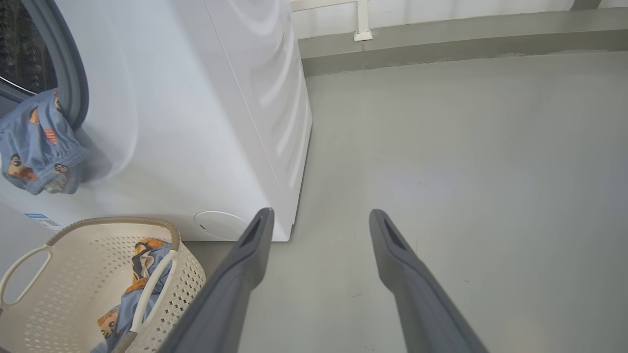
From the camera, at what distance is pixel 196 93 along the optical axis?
0.237 m

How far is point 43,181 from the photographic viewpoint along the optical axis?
0.305 meters

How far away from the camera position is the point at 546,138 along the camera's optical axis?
0.534 m

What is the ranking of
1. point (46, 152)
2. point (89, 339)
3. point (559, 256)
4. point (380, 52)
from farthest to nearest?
point (380, 52) > point (89, 339) > point (559, 256) > point (46, 152)

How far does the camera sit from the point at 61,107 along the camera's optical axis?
0.931ft

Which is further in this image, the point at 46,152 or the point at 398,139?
the point at 398,139

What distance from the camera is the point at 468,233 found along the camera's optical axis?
0.419 metres

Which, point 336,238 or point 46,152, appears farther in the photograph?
point 336,238

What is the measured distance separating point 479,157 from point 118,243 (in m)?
0.760

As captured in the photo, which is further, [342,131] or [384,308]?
[342,131]

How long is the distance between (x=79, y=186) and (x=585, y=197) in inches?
34.38

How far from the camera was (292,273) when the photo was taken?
42.7 centimetres

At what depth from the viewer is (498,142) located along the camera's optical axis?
21.75 inches

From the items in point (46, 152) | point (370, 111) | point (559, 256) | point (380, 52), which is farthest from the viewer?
point (380, 52)

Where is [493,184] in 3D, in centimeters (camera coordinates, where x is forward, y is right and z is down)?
(47.8, 35.7, 1.7)

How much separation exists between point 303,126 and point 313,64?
44.0cm

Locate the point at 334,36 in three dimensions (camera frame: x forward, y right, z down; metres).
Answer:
(1.021, 0.090, -0.589)

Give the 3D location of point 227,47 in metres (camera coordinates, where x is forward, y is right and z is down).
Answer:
(0.258, -0.092, -0.137)

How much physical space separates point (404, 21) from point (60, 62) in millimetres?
1128

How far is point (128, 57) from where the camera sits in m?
0.216

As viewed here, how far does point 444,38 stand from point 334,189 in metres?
0.722

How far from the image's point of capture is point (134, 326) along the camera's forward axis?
274mm

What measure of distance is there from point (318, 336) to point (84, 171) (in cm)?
42.9
